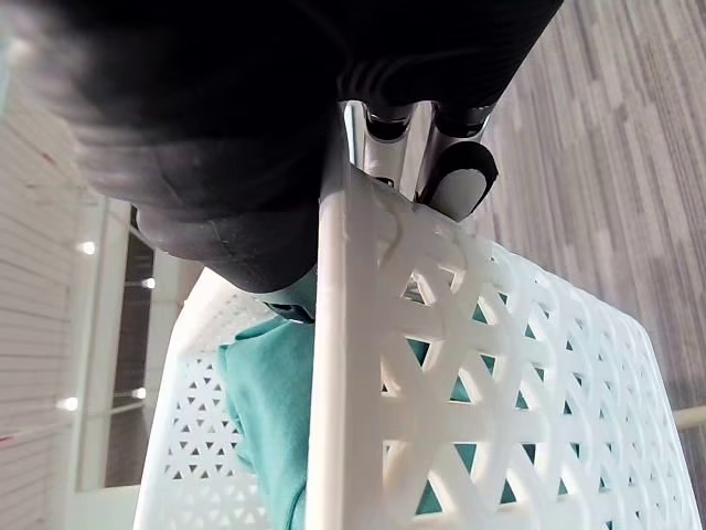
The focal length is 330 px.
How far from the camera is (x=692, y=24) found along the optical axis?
0.591m

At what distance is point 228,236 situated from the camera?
64mm

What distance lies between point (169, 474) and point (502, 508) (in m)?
0.217

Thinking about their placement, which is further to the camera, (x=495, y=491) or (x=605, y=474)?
(x=605, y=474)

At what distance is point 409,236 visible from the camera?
3.17 inches

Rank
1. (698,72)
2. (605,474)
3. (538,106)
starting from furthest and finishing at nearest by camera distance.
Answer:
(538,106), (698,72), (605,474)

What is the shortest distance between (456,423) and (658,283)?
89.2 centimetres

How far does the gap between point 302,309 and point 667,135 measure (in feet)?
3.000

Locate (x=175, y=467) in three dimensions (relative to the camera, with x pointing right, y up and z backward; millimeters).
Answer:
(-111, -124, -216)

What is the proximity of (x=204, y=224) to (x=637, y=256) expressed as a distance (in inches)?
37.64

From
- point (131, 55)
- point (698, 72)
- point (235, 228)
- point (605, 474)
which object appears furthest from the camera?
point (698, 72)

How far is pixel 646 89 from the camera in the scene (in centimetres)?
69.1

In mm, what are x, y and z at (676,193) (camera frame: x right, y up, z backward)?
(651, 164, -652)

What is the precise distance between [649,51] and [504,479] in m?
0.990

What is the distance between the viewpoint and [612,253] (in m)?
0.795

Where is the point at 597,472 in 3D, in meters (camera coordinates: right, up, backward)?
(0.075, -0.059, -0.100)

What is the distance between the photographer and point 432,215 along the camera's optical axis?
92 millimetres

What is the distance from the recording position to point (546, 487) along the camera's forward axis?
0.272ft

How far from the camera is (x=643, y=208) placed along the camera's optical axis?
2.357 ft

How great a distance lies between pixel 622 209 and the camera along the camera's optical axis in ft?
2.515

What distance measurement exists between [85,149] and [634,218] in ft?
3.193

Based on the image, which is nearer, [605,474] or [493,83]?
[493,83]

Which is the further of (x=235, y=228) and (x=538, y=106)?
(x=538, y=106)
